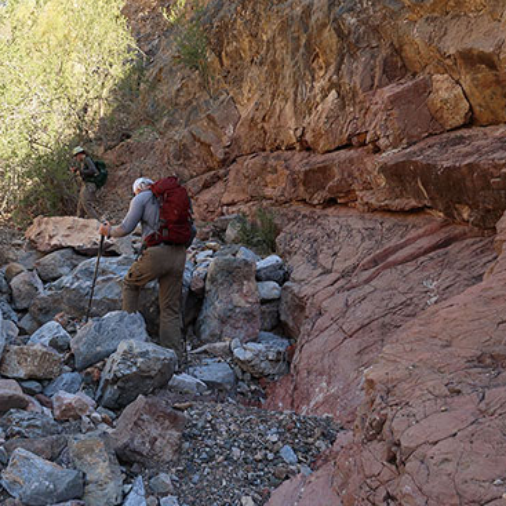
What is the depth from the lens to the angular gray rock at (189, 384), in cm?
425.8
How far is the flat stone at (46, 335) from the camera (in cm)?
491.8
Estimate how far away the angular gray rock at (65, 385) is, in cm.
418.4
